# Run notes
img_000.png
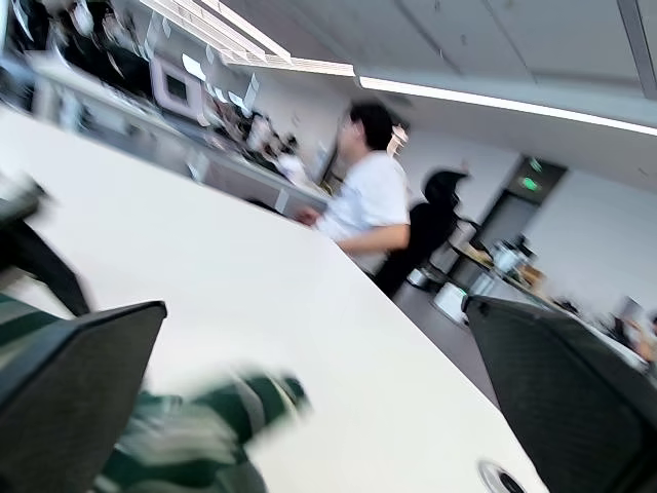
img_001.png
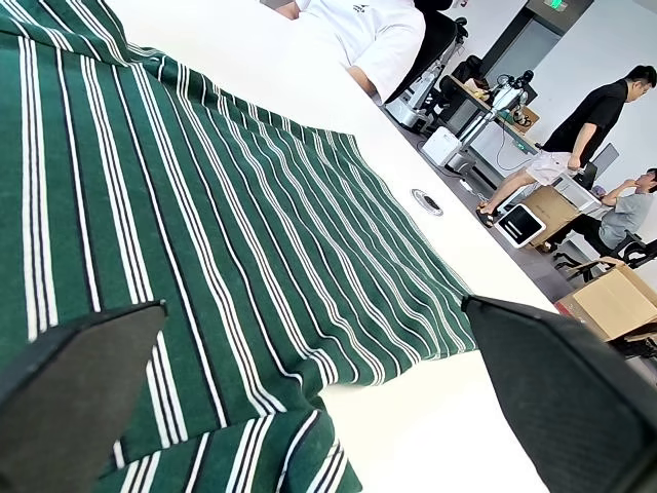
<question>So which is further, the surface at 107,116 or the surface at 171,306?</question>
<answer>The surface at 107,116</answer>
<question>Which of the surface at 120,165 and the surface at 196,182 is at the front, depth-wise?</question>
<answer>The surface at 120,165</answer>
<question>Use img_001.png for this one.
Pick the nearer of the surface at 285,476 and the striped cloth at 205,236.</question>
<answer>The surface at 285,476</answer>
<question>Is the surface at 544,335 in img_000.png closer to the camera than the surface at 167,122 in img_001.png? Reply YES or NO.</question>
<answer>YES</answer>
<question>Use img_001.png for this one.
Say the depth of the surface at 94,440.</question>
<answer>2.6 inches</answer>
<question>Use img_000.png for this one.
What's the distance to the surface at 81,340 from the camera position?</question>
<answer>2.4 inches</answer>
